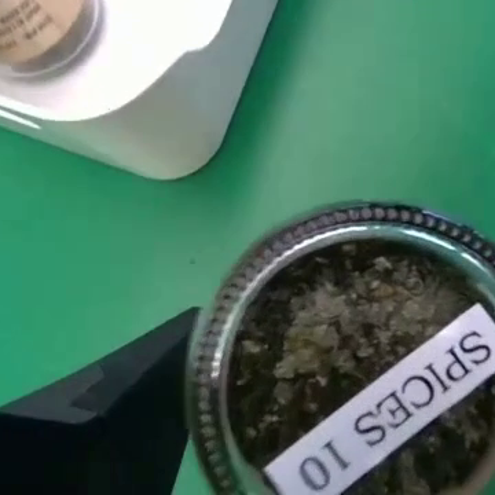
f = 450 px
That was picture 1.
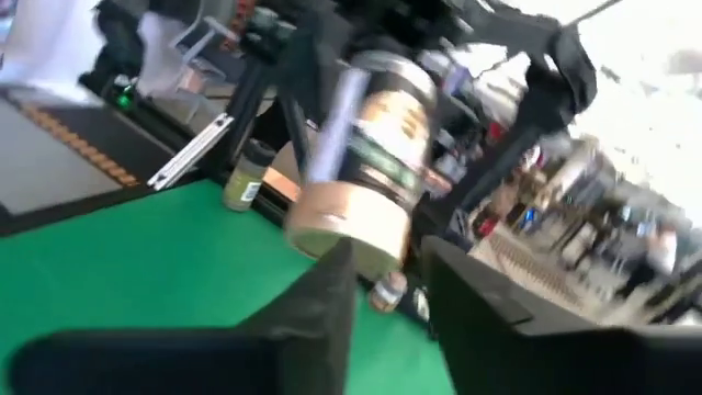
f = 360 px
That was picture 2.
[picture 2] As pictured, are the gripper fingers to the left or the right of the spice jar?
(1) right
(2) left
(1) right
